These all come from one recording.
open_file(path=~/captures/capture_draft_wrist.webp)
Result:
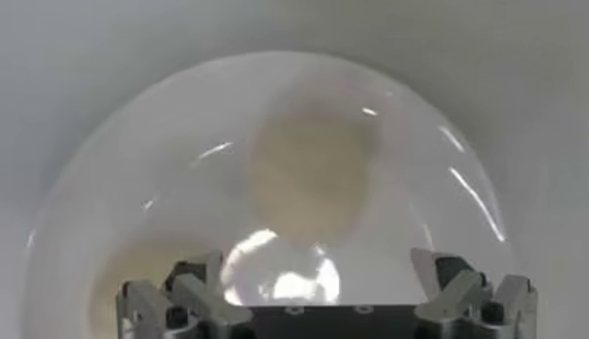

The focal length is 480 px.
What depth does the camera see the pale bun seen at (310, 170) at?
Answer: Around 312 mm.
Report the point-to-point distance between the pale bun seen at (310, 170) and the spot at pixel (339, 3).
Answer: Estimated: 113 mm.
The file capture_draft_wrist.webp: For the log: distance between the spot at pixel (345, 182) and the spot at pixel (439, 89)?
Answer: ~95 mm
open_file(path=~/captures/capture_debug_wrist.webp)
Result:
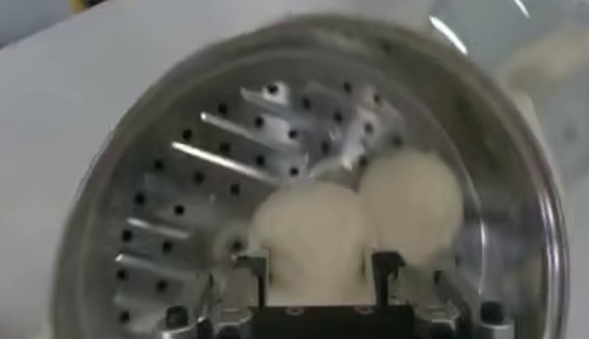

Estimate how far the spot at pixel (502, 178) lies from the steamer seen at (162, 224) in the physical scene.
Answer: They're about 229 mm apart.
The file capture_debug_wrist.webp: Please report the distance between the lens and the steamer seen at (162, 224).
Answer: It's roughly 294 mm from the lens.
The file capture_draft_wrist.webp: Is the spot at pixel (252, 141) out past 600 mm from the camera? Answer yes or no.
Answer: no
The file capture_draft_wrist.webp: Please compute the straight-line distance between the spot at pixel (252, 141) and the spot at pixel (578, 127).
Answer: About 244 mm apart.
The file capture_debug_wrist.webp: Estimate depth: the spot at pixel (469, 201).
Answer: Looks like 358 mm.
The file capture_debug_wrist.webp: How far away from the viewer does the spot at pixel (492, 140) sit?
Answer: Depth: 316 mm.
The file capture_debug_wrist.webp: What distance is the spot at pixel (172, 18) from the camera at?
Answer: That's 439 mm.
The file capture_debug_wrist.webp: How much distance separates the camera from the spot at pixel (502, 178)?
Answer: Estimated at 330 mm.
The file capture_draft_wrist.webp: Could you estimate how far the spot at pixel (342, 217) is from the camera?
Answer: Estimated at 320 mm.
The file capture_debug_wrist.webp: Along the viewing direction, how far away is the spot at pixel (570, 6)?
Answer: 590 mm, roughly.
